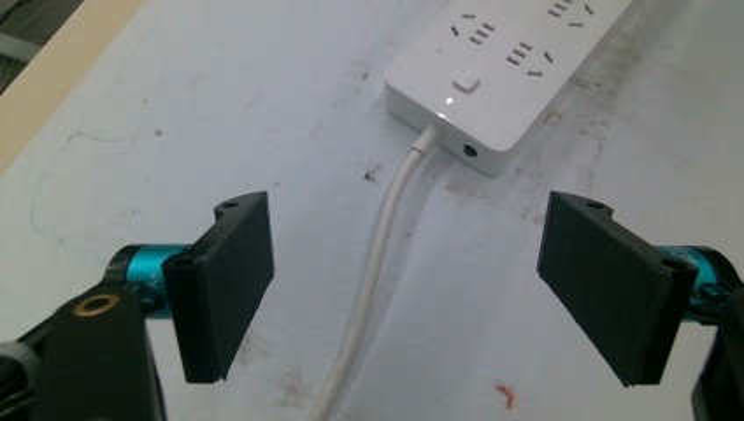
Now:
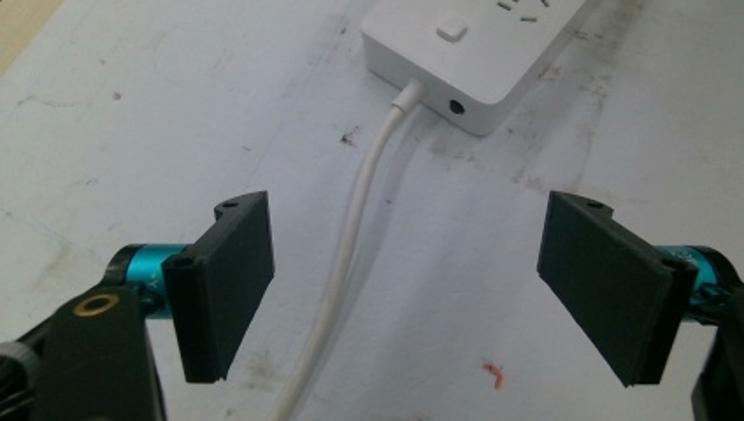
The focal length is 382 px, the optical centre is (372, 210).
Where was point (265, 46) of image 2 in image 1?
[294, 89]
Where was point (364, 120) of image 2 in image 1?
[385, 159]
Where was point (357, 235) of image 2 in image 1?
[380, 266]
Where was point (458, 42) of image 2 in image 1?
[472, 93]
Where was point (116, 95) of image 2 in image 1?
[158, 132]
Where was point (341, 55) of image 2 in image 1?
[363, 98]
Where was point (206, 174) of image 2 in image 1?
hidden
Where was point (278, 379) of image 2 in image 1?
[308, 397]
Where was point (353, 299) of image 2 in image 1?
[377, 324]
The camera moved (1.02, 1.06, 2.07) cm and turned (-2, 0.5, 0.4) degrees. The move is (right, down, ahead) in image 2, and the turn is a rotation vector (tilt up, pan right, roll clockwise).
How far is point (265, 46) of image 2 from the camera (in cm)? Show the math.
In image 1: (294, 89)
Lens distortion: small
Corrected for the turn = (294, 89) rotated by (2, -0.5, -0.4) degrees = (289, 74)
Disparity in y = 74 - 46 = 28 px
Pixels from centre = 74 - 210 = -136 px
Depth = (focal length · move down - pixels from centre · move ahead) / disparity = (382 · 1.06 - (-136) · 2.07) / 28 = (404.92 - (-281.52)) / 28 = 686.44 / 28 = 24.5 cm
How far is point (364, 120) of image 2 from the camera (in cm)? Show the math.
In image 1: (385, 159)
Lens distortion: small
Corrected for the turn = (385, 159) rotated by (2, -0.5, -0.4) degrees = (381, 145)
Disparity in y = 145 - 120 = 25 px
Pixels from centre = 145 - 210 = -65 px
Depth = (focal length · move down - pixels from centre · move ahead) / disparity = (382 · 1.06 - (-65) · 2.07) / 25 = (404.92 - (-134.55)) / 25 = 539.47 / 25 = 21.6 cm
